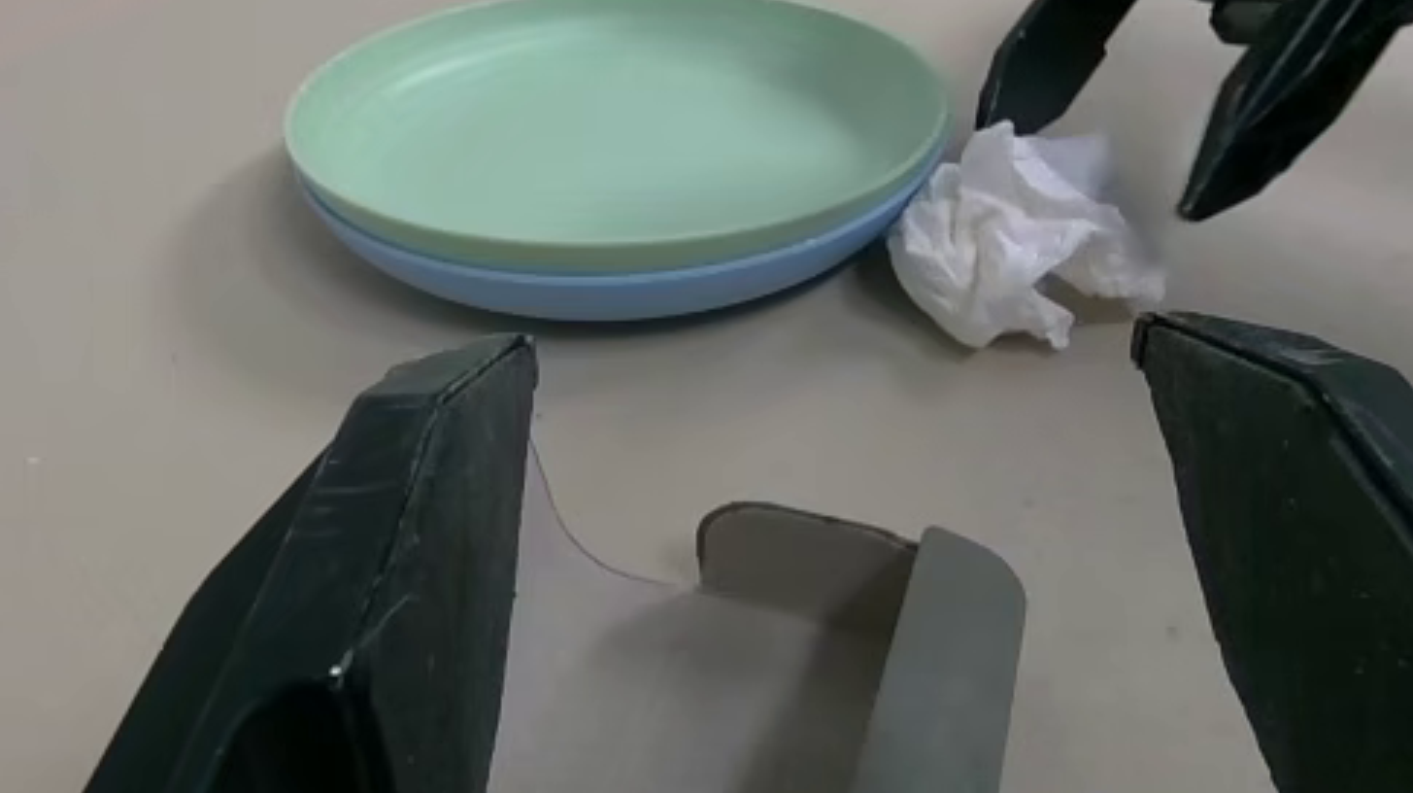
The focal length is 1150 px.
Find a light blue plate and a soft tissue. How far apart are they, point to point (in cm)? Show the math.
Light blue plate: at (738, 281), depth ≈ 27.8 cm
Soft tissue: at (1009, 217), depth ≈ 28.5 cm
Gap in the image plane ≈ 6.9 cm
Depth gap = 28.5 − 27.8 = 0.7 cm
Total distance = √(gap in the image plane² + depth gap²) = √(6.9² + 0.7²) = 6.9 cm
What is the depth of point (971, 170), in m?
0.297
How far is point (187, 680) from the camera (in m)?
0.060
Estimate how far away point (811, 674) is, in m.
0.193
